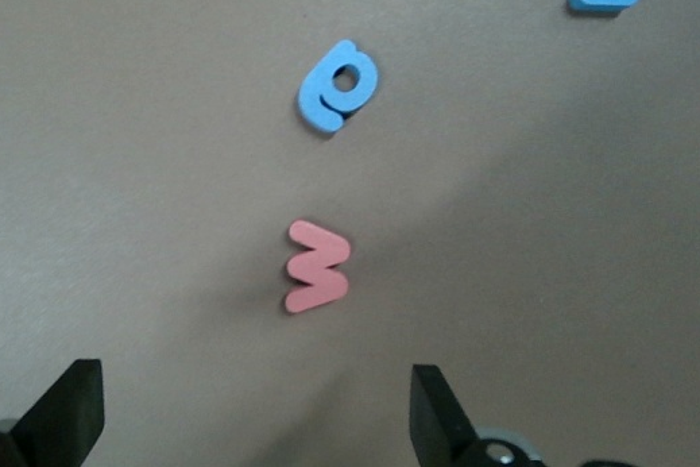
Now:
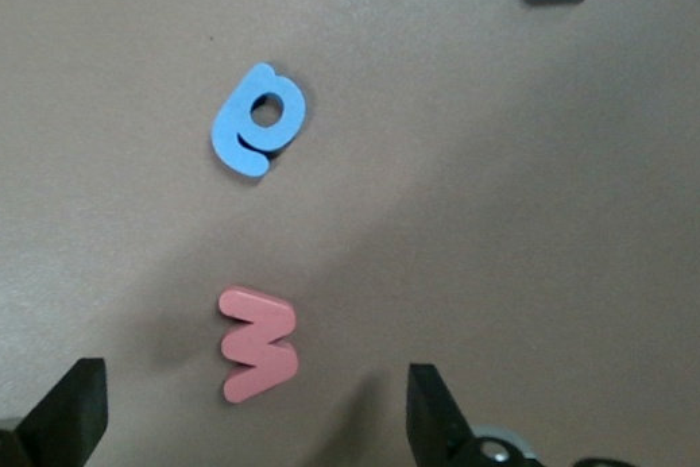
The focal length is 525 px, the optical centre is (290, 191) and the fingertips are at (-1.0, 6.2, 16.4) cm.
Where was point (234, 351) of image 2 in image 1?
[297, 271]
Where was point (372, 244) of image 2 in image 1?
[418, 200]
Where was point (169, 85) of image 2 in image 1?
[266, 50]
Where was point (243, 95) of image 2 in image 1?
[328, 64]
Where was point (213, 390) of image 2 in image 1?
[276, 302]
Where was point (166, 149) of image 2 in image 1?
[259, 101]
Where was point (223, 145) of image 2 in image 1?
[307, 102]
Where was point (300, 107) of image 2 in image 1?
[373, 79]
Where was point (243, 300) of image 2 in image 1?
[309, 230]
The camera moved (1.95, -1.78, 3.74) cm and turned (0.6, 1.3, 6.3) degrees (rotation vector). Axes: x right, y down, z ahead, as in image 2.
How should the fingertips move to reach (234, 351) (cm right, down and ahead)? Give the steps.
Match in image 1: (297, 271)
Lens distortion: small
With the camera's turn undone = (297, 271) rotated by (-0.6, -1.3, -6.3) degrees = (294, 276)
Shift in y = 276 - 351 = -75 px
Pixels from centre = 276 - 191 = 85 px
Depth = (focal length · move down - pixels from centre · move ahead) / shift = (525 · (-1.78) - 85 · 3.74) / (-75) = (-934.5 - 317.9) / (-75) = -1252.4 / (-75) = 16.7 cm
Right of the camera = (x - centre x) · depth / focal length = (234 - 290) · 16.7 / 525 = -1.8 cm
Down from the camera = (y - centre y) · depth / focal length = (351 - 191) · 16.7 / 525 = 5.1 cm
Offset = (right, down, depth) - fingertips = (-1.8, 5.1, 16.7) - (-1.0, 6.2, 16.4) = (-0.8, -1.1, 0.3) cm
Would the fingertips close on that exact spot? maybe
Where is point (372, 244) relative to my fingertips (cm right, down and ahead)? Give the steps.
Match in image 1: (418, 200)
Lens distortion: small
With the camera's turn undone = (418, 200) rotated by (-0.6, -1.3, -6.3) degrees = (406, 192)
Shift in y = 192 - 244 = -52 px
Pixels from centre = 192 - 191 = 1 px
Depth = (focal length · move down - pixels from centre · move ahead) / shift = (525 · (-1.78) - 1 · 3.74) / (-52) = (-934.5 - 3.74) / (-52) = -938.24 / (-52) = 18.0 cm
Right of the camera = (x - centre x) · depth / focal length = (372 - 290) · 18.0 / 525 = 2.8 cm
Down from the camera = (y - centre y) · depth / focal length = (244 - 191) · 18.0 / 525 = 1.8 cm
Offset = (right, down, depth) - fingertips = (2.8, 1.8, 18.0) - (-1.0, 6.2, 16.4) = (3.8, -4.4, 1.6) cm
Would the fingertips close on that exact spot? no
